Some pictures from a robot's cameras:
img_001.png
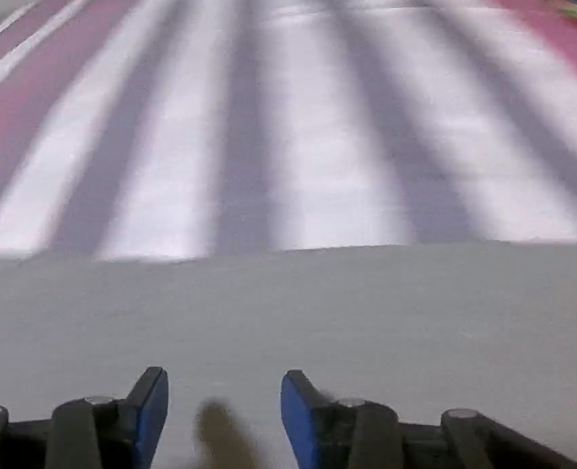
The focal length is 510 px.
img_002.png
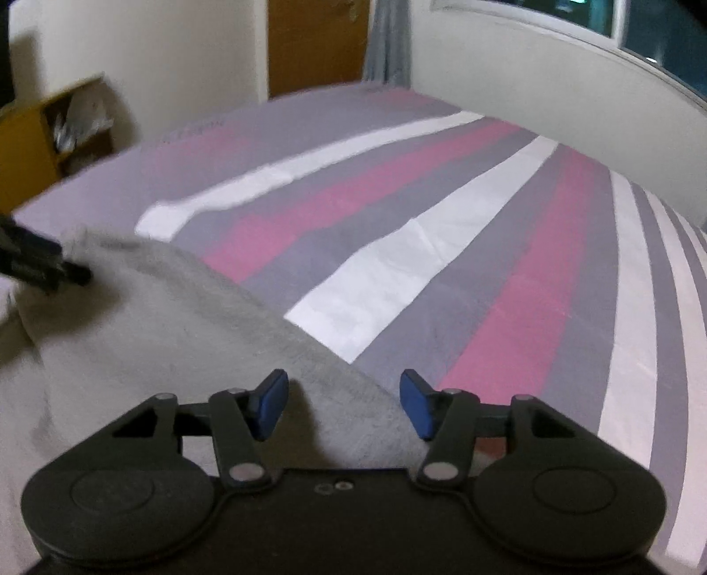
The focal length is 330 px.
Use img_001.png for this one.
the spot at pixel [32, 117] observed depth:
447 mm
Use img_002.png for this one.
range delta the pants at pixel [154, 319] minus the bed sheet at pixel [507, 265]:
-66 mm
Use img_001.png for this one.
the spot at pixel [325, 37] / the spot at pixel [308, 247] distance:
305 mm
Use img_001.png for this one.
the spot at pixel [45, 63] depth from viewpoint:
586 mm
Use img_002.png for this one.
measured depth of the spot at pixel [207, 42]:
1491 mm
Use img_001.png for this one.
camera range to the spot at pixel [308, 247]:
260 mm
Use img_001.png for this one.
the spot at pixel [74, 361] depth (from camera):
216 mm
